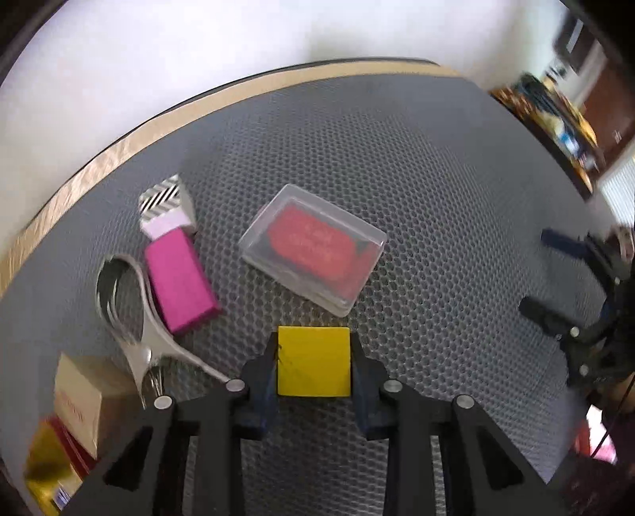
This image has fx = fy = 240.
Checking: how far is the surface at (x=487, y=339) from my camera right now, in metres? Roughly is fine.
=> 0.12m
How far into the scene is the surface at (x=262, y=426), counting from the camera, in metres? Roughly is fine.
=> 0.06m
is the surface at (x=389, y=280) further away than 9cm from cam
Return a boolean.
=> true
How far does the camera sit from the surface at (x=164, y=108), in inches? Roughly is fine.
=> 8in
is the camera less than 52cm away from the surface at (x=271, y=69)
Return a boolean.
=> true
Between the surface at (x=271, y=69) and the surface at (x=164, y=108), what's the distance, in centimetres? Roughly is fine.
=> 15cm
